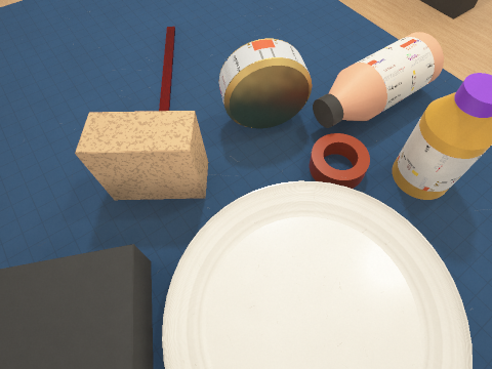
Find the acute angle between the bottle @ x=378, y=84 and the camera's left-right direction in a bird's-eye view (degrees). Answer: 34
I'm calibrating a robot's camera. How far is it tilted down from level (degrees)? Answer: 59
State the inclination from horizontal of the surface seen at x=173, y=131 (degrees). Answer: 0
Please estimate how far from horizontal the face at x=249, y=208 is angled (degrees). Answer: 33
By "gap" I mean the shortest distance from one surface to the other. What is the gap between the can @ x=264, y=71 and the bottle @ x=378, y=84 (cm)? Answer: 0.6
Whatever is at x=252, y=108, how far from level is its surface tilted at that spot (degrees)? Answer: 90
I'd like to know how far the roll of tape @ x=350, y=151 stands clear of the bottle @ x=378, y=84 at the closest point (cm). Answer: 0.7
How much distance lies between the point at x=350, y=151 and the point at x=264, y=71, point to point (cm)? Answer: 11.0
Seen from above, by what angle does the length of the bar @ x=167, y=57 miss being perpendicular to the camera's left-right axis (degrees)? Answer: 1
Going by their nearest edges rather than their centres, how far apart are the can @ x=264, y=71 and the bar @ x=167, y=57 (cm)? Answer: 6.6
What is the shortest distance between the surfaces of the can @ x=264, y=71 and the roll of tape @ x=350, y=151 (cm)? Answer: 3.8
